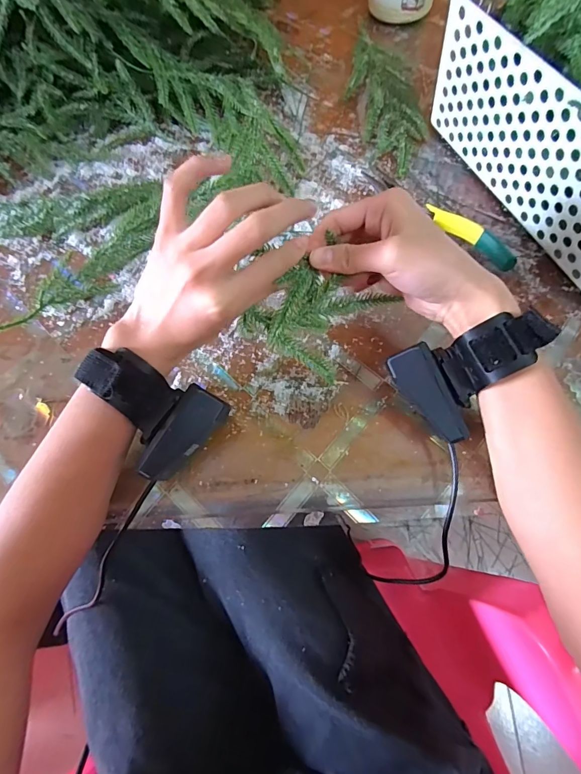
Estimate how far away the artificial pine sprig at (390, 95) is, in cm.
42.3
